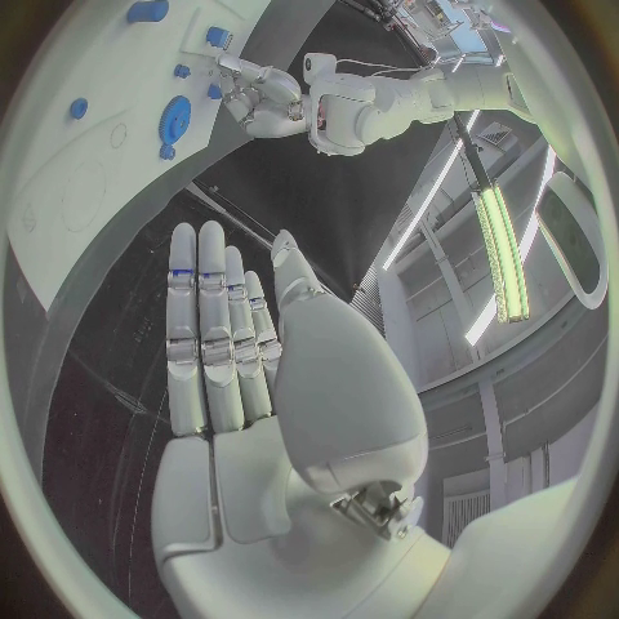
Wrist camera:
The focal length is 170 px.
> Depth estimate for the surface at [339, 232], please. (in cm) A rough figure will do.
123 centimeters
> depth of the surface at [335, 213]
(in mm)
1159 millimeters
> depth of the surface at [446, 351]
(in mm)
1876 millimeters
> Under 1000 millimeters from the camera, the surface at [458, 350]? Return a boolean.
false
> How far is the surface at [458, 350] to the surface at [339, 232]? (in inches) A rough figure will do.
81 inches
